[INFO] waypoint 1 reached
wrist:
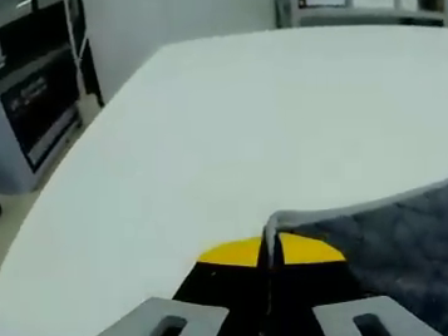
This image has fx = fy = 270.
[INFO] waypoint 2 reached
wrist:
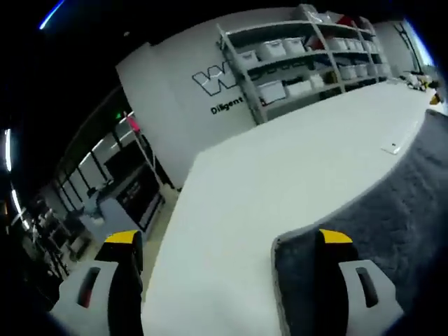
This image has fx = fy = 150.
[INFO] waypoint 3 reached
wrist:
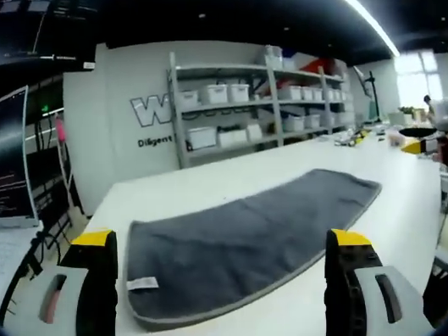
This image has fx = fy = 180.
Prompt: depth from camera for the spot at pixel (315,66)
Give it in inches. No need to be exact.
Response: 147

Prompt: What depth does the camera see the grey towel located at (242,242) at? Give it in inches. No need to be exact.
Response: 13

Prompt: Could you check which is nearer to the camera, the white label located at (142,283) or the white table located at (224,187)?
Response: white label

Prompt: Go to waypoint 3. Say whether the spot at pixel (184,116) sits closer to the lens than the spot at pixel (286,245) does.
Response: no

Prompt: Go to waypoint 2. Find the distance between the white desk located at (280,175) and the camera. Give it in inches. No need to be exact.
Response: 11

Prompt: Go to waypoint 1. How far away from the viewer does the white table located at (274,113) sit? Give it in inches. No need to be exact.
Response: 10

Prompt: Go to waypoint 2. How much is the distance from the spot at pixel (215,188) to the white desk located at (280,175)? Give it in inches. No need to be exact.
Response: 6

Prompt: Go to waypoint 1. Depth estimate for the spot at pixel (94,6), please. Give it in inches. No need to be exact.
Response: 67

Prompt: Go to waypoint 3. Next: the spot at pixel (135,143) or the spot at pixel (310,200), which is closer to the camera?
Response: spot at pixel (310,200)

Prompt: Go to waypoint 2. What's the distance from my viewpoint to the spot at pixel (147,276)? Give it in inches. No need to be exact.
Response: 40

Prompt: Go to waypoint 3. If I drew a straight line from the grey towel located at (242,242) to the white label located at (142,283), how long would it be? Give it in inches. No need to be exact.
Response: 8

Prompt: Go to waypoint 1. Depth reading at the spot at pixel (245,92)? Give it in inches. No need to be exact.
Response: 12

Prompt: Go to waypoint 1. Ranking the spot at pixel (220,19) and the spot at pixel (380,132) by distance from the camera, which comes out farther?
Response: spot at pixel (220,19)

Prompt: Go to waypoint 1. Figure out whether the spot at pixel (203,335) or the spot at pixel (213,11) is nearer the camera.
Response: spot at pixel (203,335)

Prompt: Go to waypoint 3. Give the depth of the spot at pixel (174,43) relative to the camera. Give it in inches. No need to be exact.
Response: 94

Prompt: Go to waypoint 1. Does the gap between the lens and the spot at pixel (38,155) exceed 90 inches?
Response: no

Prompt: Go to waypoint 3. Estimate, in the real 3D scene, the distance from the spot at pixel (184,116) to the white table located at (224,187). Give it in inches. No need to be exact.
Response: 88

